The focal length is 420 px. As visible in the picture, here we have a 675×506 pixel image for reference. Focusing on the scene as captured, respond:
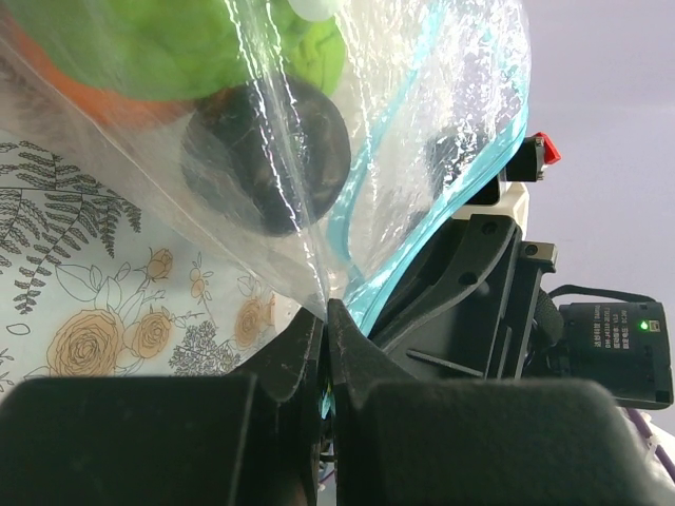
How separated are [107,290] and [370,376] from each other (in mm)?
165

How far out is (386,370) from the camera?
0.271 feet

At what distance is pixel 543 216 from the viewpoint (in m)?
0.746

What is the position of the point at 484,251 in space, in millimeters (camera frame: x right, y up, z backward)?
(72, 3, -190)

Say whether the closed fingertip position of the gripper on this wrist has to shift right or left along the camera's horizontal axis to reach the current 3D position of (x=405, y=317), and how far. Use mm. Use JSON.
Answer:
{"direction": "right", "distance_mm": 32}

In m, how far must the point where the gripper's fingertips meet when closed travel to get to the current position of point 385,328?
0.030

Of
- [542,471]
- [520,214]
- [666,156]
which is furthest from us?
[666,156]

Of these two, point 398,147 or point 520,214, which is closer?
point 398,147

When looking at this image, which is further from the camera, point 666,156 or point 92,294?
point 666,156

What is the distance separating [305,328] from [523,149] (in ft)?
0.574

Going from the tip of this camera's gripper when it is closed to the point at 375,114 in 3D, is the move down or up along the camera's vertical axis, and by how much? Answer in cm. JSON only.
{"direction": "up", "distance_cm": 6.3}

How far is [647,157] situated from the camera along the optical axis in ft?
2.274

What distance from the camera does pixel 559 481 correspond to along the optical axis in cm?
2.9

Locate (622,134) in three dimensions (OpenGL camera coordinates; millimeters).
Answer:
(507, 212, -706)

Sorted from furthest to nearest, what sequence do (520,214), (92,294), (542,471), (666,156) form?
(666,156) → (520,214) → (92,294) → (542,471)

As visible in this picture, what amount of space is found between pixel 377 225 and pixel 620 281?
742 mm

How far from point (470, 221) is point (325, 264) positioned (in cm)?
10.8

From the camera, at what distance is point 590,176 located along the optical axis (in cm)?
72.1

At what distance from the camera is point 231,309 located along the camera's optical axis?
0.302 meters

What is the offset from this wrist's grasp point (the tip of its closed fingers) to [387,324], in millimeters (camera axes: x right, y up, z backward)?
(26, -10, -24)

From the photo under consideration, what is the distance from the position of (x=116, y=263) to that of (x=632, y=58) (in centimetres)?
87.4

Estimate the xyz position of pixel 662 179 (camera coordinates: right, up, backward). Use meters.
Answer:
(0.559, 0.129, -0.685)

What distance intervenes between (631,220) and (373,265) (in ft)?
2.466

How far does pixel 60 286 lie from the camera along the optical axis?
17.4 centimetres

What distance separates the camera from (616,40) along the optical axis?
2.338ft

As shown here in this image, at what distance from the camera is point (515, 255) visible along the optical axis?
199 mm

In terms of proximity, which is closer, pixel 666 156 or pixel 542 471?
pixel 542 471
